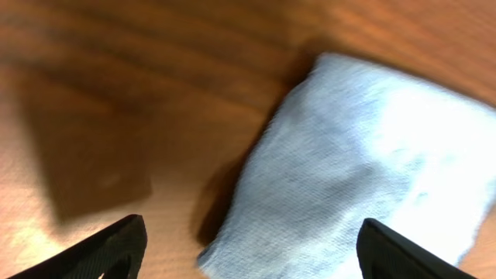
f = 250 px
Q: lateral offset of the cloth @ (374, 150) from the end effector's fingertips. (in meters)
0.079 m right
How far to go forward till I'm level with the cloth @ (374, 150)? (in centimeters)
6.8 cm
